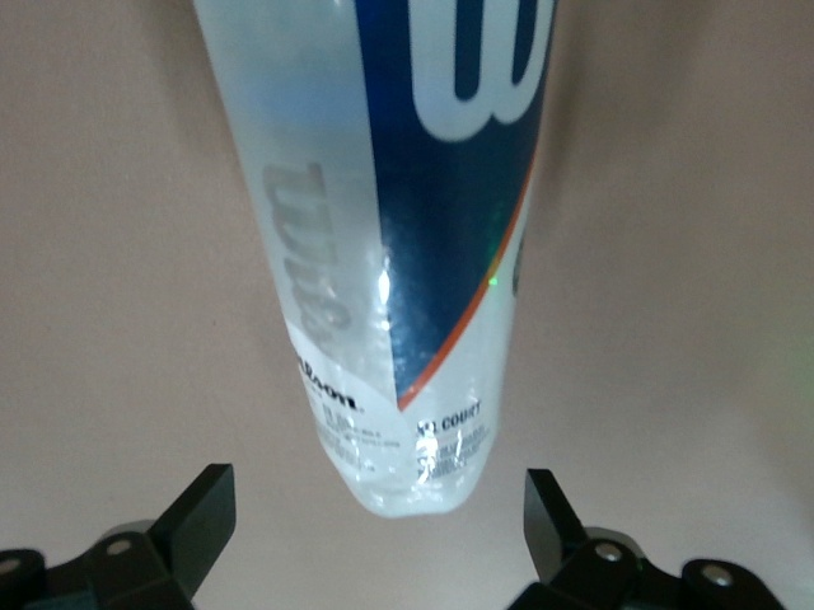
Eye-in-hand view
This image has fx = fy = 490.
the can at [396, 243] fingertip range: 3.8 inches
